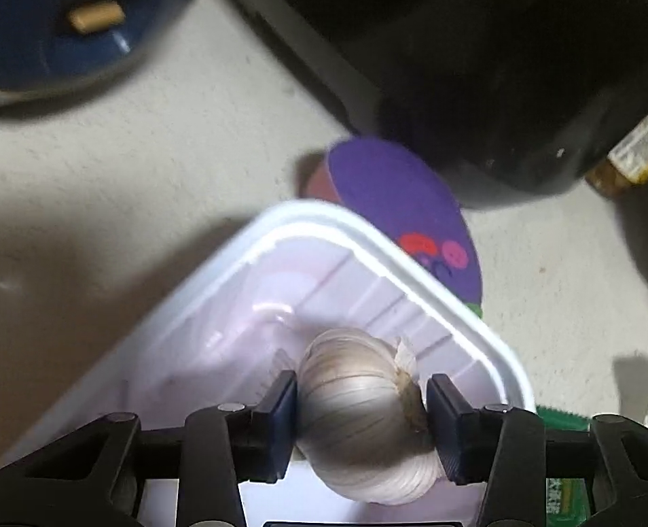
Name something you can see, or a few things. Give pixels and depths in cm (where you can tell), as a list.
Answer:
- open white-lined tray (195, 351)
- garlic bulb (365, 413): 12.3 cm

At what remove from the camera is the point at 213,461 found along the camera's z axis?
80 millimetres

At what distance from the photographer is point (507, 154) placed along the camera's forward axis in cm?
24.8

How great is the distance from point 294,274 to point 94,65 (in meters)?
0.12

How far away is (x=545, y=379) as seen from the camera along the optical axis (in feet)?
0.85

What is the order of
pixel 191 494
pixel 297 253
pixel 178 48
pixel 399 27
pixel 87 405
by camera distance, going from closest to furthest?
pixel 191 494 < pixel 87 405 < pixel 297 253 < pixel 399 27 < pixel 178 48

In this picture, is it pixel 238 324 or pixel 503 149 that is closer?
pixel 238 324

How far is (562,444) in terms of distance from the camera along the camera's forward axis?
0.278 feet

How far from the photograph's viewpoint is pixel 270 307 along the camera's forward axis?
0.21 m

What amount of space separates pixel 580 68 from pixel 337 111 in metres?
0.15

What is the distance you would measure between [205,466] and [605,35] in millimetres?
227

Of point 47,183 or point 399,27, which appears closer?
point 47,183

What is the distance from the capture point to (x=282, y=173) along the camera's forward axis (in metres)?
0.26

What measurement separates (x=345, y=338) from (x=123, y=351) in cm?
6.3

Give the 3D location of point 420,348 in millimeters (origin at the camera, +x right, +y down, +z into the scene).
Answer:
(37, 33, 190)

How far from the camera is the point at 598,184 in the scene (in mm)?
408

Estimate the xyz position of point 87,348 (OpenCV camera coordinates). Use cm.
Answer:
(-8.7, 3.1, 17.0)

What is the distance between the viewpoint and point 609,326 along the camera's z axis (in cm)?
31.3
